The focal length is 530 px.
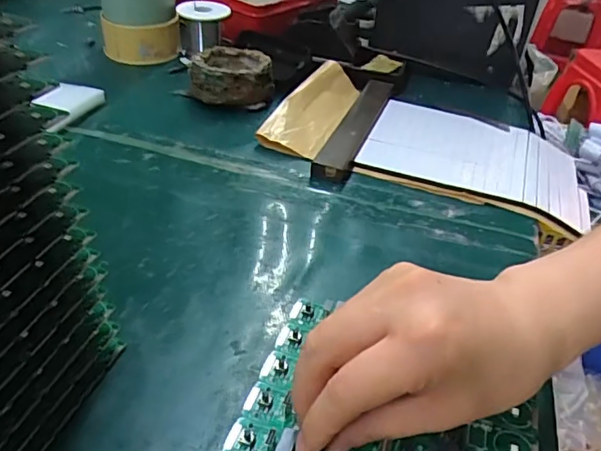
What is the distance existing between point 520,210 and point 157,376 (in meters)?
0.327

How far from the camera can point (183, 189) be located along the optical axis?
0.445 m

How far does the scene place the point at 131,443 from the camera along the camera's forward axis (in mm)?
270

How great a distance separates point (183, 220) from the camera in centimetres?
41.4

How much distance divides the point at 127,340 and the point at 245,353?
0.071 meters

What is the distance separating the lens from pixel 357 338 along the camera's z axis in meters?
0.211

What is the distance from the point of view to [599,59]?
165.4 centimetres

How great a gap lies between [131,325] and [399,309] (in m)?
0.189

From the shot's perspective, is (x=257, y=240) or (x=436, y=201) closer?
(x=257, y=240)

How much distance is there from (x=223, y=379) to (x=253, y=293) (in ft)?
0.232

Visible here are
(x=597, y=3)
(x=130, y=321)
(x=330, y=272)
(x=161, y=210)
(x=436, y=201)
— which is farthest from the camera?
(x=597, y=3)

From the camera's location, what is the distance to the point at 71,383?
27.6 centimetres

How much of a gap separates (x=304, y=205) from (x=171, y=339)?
169 millimetres

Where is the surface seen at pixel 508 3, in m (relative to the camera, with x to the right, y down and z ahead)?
(0.236, -0.253, 0.602)

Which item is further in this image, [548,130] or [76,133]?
[548,130]

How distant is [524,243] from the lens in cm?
42.1

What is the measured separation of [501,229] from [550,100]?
5.014 feet

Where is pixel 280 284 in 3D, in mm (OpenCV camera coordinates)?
(-14, 41, 367)

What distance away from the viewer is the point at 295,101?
552 millimetres

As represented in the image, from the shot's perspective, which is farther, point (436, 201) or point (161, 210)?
point (436, 201)

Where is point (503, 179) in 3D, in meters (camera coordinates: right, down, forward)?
(0.187, -0.042, 0.487)

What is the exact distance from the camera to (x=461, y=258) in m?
0.399

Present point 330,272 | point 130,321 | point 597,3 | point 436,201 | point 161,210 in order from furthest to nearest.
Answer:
point 597,3 → point 436,201 → point 161,210 → point 330,272 → point 130,321
